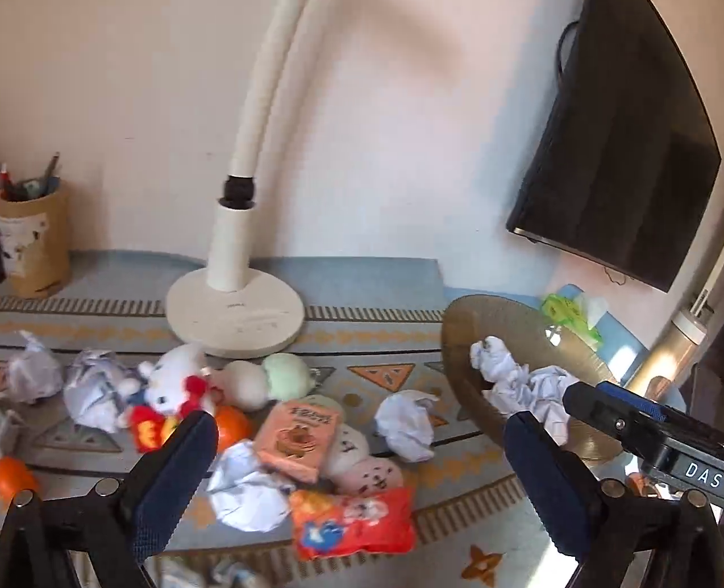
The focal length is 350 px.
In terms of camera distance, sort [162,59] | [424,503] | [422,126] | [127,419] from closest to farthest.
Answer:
1. [127,419]
2. [424,503]
3. [162,59]
4. [422,126]

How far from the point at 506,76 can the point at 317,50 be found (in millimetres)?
282

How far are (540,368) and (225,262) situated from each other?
0.426 metres

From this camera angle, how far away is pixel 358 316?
449 mm

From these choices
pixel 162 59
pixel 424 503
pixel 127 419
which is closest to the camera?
pixel 127 419

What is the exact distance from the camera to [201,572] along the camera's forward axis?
5.81 inches

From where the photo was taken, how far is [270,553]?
0.176m

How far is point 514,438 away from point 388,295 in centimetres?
42.0

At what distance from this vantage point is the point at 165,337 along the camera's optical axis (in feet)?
1.019

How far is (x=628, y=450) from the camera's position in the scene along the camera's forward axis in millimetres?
117

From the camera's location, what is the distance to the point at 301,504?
0.604 feet

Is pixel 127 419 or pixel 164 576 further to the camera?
pixel 127 419

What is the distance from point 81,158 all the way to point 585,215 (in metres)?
0.736

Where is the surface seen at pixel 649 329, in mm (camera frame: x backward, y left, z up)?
(-1234, -1367, -143)

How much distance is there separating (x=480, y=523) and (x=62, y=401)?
0.370 metres

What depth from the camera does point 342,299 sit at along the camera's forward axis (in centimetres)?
47.3

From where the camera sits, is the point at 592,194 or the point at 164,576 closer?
the point at 164,576

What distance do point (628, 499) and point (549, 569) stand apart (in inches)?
10.27

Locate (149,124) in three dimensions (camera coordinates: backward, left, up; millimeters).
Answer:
(-312, 241, 199)

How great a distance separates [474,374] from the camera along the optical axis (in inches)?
15.42

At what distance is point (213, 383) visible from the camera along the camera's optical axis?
256 mm

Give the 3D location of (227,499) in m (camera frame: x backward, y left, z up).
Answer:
(-0.175, 0.082, -0.124)

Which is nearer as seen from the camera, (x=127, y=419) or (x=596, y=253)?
(x=127, y=419)
